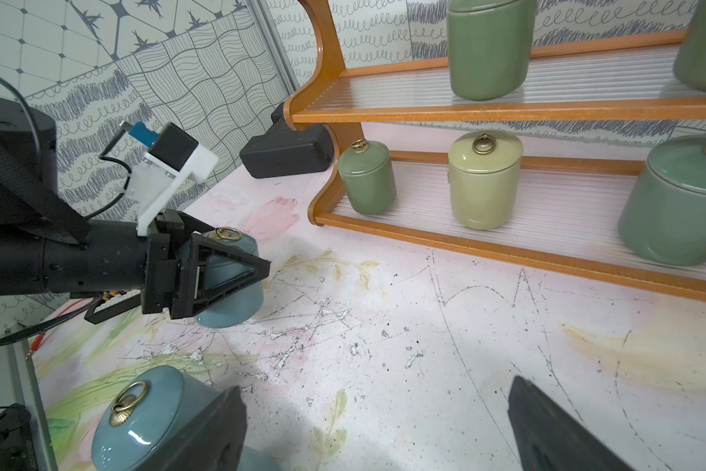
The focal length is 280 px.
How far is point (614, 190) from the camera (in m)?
0.351
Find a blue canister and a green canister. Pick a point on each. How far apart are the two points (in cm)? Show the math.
Blue canister: at (166, 396), depth: about 23.4 cm
Green canister: at (490, 26), depth: about 22.9 cm
Offset in the image plane: about 39.7 cm
Depth offset = 23.4 - 22.9 = 0.5 cm
Total distance = sqrt(offset in the image plane^2 + depth offset^2) = sqrt(39.7^2 + 0.5^2) = 39.7 cm
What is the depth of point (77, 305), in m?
0.477
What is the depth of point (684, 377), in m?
0.224
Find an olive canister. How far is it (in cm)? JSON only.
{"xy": [484, 155], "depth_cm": 29.6}
